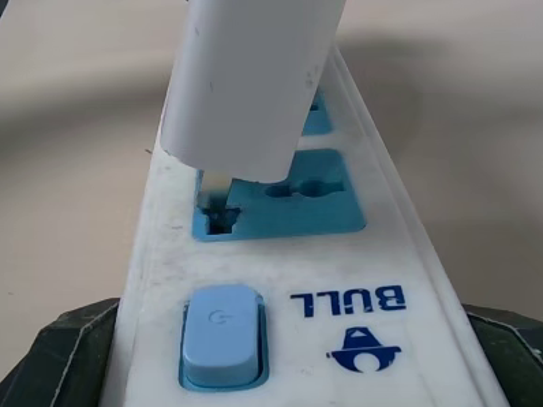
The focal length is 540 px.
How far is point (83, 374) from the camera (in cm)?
7.0
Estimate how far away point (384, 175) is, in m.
0.107
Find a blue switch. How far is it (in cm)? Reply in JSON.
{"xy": [223, 336], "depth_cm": 7.1}
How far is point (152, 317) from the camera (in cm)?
8.0
